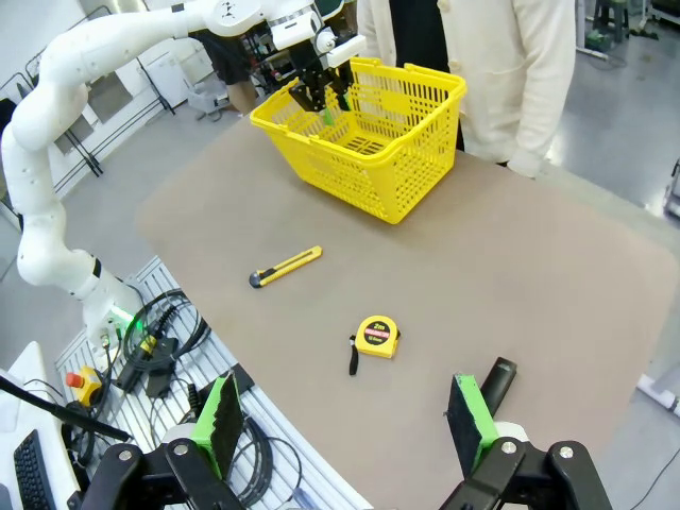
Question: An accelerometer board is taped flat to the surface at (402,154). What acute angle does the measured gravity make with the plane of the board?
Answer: around 14 deg

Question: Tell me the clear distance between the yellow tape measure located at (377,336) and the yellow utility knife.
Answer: around 17 cm

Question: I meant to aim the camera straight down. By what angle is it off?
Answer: around 41 deg

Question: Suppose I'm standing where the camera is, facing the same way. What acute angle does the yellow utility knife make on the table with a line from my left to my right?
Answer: around 19 deg

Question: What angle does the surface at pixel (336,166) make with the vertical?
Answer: around 8 deg

